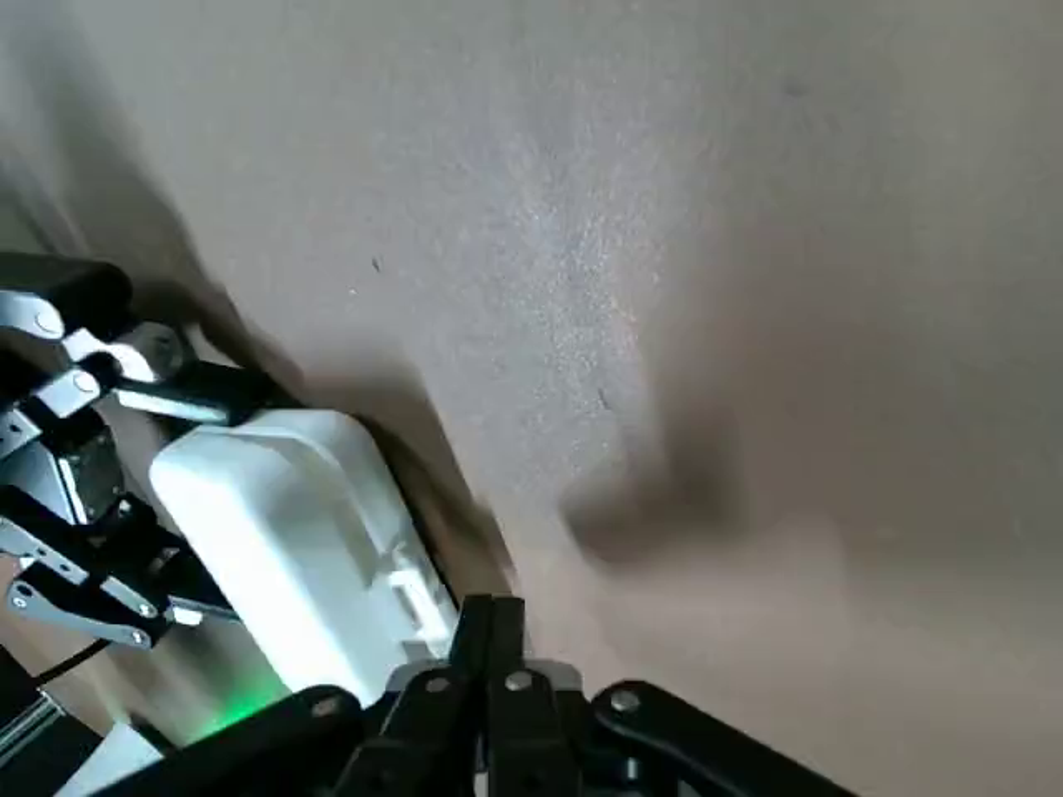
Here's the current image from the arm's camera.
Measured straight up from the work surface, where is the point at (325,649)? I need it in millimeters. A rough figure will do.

38 millimetres.

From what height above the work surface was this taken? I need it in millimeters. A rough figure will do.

101 millimetres.

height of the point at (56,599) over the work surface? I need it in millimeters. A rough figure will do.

60 millimetres.

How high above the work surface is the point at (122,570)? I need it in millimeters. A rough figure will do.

43 millimetres.

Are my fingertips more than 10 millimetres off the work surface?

Yes.

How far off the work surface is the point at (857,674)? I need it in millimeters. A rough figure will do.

0 millimetres.

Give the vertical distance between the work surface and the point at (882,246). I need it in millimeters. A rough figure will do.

0 millimetres.

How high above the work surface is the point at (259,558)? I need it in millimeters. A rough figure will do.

39 millimetres.

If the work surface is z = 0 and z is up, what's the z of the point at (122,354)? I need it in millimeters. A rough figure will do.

23 millimetres.

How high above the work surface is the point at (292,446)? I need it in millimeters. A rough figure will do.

19 millimetres.

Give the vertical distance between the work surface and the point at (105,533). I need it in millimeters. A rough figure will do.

37 millimetres.

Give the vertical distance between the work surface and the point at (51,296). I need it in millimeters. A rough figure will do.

30 millimetres.

